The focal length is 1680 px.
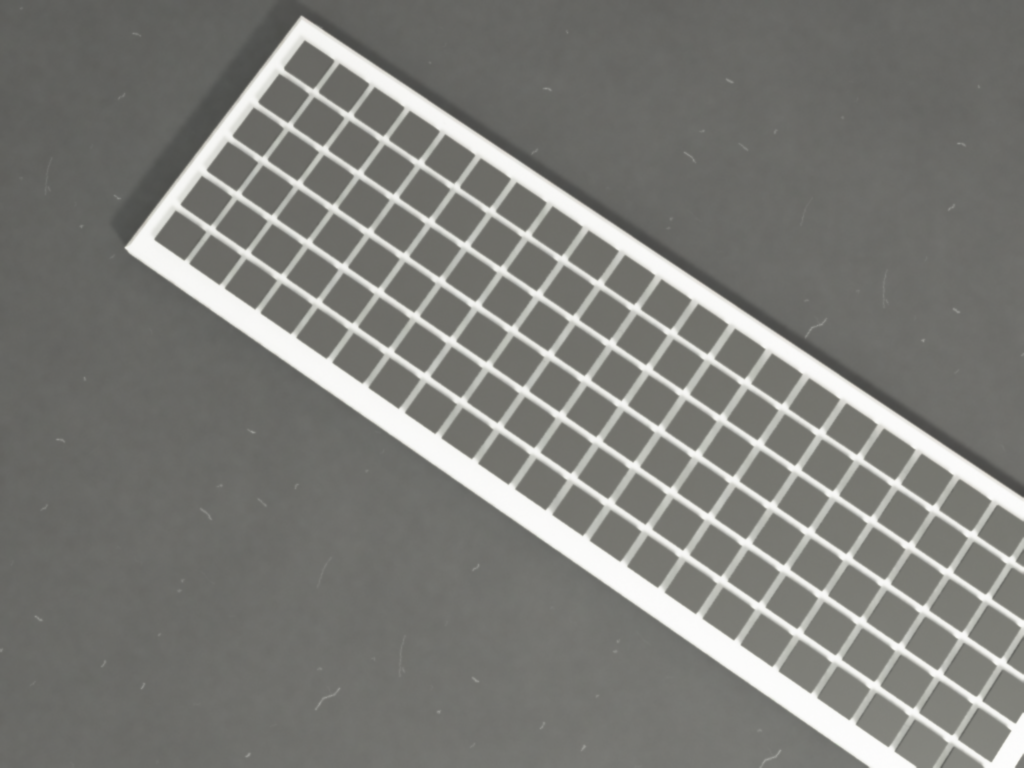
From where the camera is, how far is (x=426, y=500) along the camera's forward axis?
723 mm

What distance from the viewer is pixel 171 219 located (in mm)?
727

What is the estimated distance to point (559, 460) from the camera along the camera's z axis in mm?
709

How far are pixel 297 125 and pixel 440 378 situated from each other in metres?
0.129

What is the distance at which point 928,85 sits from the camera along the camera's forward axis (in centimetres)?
75.8

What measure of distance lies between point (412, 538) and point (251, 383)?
0.321 ft

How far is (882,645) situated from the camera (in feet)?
2.284

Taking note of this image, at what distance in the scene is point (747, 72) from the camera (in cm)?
75.8

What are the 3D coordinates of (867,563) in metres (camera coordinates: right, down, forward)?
(0.149, 0.075, 0.702)

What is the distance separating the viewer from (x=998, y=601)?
2.296 feet

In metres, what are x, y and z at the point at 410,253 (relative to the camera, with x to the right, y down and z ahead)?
(-0.044, -0.057, 0.728)

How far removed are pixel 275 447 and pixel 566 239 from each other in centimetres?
15.5

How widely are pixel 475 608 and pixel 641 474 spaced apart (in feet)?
0.298

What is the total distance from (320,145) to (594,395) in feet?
0.535

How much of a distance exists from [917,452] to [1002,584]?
0.212ft

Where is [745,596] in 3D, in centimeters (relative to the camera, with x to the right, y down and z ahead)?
(9.8, 8.9, 70.3)

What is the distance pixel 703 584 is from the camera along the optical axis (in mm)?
700

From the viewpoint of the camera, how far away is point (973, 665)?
69.5 centimetres
